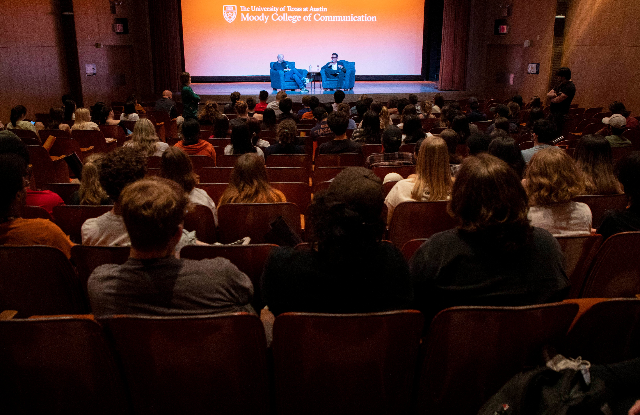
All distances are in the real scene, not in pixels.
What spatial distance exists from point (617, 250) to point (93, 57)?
38.0 ft

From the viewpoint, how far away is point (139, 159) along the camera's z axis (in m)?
2.45

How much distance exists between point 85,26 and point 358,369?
1149 cm

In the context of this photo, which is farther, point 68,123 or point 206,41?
point 206,41

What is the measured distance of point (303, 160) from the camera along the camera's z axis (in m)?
4.62

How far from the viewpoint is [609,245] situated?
2279 mm

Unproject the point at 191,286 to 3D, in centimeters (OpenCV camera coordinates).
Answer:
(-43, 26, 163)

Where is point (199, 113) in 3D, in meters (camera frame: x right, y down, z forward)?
(-2.08, -1.62, 8.34)

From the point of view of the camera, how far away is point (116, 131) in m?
7.04

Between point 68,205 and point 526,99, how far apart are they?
12143mm

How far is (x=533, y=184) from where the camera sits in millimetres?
2550

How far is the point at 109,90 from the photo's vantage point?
39.4 ft

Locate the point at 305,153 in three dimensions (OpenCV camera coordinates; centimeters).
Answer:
(-14, -55, 494)

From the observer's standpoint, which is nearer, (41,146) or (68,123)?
(41,146)

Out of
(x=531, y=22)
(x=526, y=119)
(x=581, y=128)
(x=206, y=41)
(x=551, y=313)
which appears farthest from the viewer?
(x=206, y=41)

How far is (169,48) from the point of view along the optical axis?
44.4ft

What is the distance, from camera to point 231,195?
2.99m

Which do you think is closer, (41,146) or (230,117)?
(41,146)

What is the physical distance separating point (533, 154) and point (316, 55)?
38.0 ft

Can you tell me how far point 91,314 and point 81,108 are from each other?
853 cm

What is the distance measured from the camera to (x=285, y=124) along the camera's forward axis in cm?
471

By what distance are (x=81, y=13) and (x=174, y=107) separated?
3464 mm

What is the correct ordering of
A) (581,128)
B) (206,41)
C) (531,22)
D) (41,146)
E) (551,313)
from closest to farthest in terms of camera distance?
(551,313) < (41,146) < (581,128) < (531,22) < (206,41)
